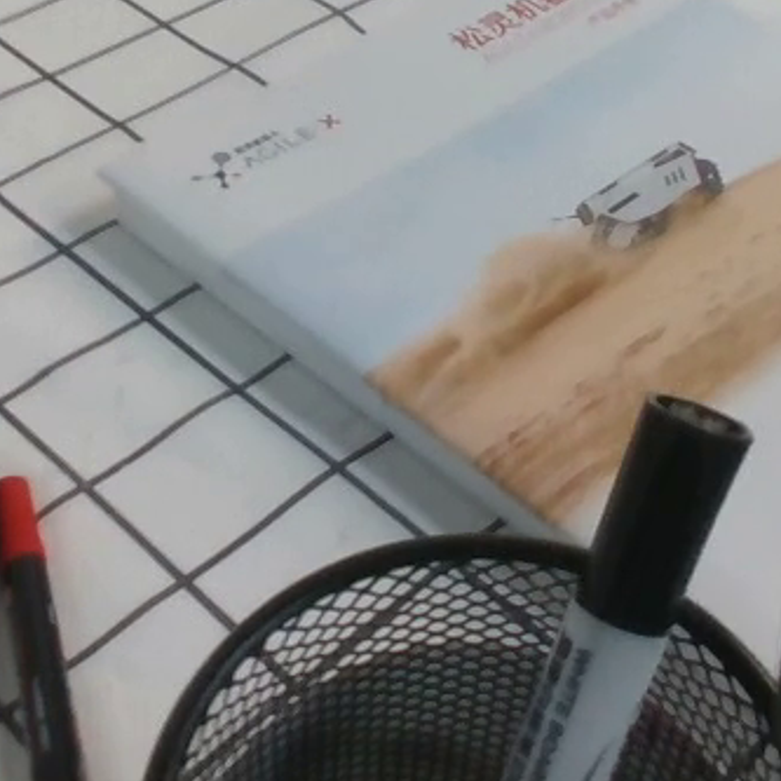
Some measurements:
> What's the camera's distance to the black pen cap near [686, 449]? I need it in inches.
7.5 in
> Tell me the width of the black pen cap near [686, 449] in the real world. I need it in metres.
0.014 m
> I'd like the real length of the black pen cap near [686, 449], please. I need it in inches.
1.3 in
